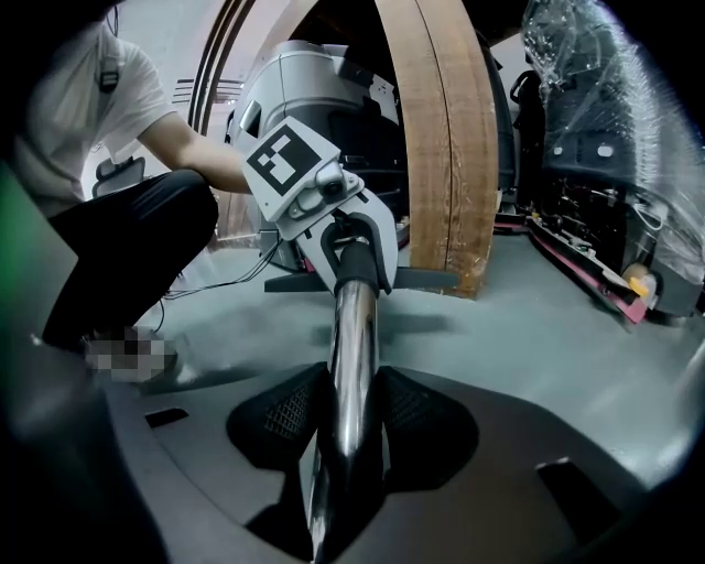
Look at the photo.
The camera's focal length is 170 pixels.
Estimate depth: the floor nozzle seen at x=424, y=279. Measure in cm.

That's 19.3 centimetres.

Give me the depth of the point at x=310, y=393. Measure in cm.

It's 7.6 centimetres away.

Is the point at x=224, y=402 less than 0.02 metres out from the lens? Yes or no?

No

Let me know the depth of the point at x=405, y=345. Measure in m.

Its depth is about 0.256 metres.

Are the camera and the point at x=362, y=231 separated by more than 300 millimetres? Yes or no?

No

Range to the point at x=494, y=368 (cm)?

Roughly 18.6 centimetres.

